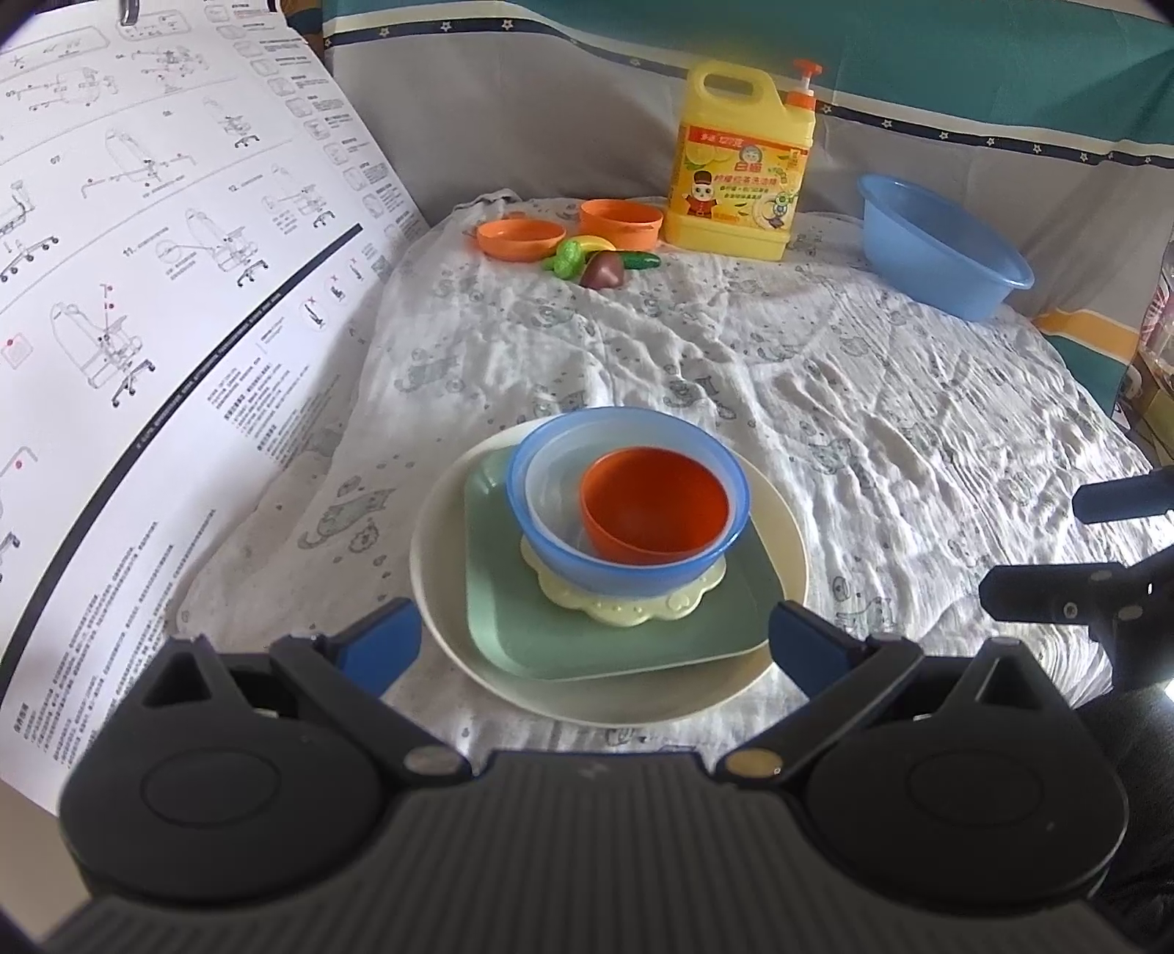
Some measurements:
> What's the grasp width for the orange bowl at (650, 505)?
~2.6 inches
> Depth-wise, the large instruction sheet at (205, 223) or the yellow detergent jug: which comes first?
The large instruction sheet
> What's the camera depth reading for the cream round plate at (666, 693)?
~8.2 inches
